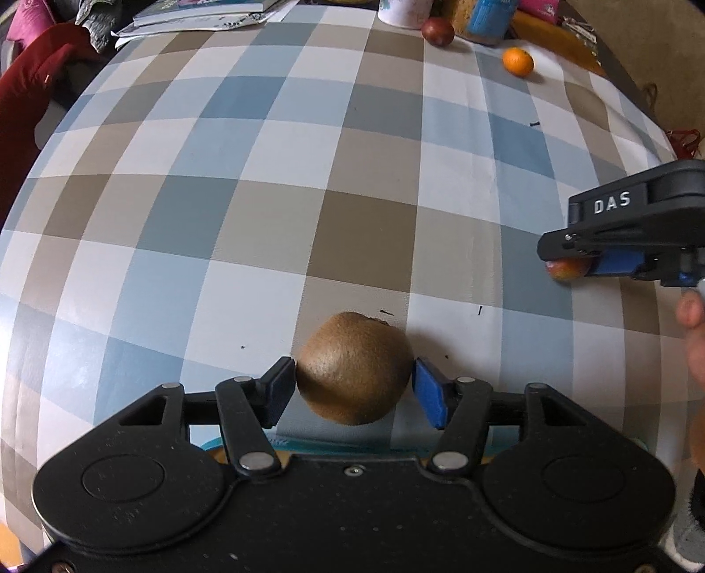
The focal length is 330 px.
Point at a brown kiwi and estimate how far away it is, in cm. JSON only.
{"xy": [353, 369], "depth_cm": 13.3}
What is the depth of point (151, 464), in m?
0.052
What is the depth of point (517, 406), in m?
0.090
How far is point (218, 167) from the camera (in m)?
0.223
